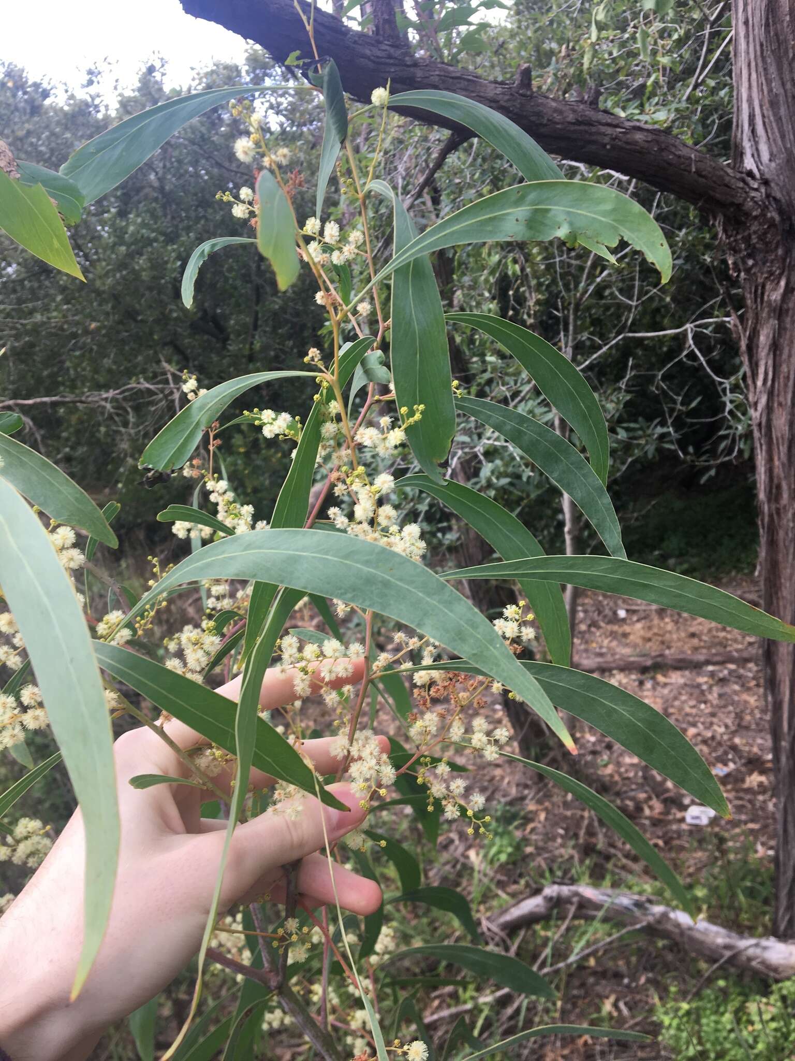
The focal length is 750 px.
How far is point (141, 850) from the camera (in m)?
0.317
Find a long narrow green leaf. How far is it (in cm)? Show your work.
Position in the image: (244, 759)
Opposite edges: (177, 1039), (285, 590)
Size in the image = √((285 - 177)² + (1039 - 590)²) = 462 px
True size ≈ 14.6 cm
Distance from the camera = focal length · true size / size in the image = 750 · 14.6 / 462 = 23.7 cm
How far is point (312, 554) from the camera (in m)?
0.232
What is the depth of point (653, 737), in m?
0.301
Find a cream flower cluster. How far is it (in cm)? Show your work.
Position in the image: (376, 515)
Opposite edges: (340, 482), (421, 556)
Size in the image = √((421 - 340)² + (556 - 482)²) = 110 px
True size ≈ 4.3 cm
Distance from the camera = focal length · true size / size in the image = 750 · 4.3 / 110 = 29.3 cm
